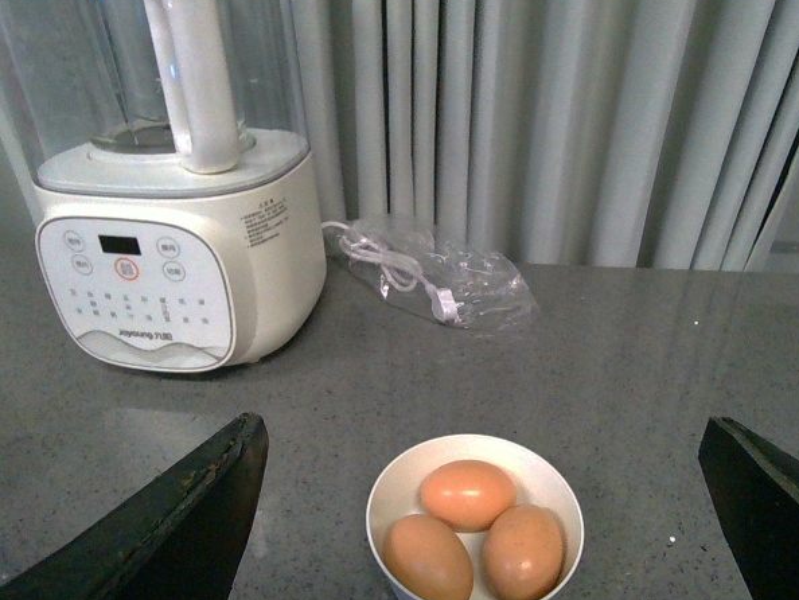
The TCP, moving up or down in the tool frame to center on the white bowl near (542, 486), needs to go 18 cm down.
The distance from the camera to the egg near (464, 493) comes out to 31 cm.
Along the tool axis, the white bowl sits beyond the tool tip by 15 cm.
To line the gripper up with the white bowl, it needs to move 6 cm to the right.
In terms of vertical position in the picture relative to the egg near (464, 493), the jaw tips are further up.
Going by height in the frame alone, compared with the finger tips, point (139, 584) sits lower.
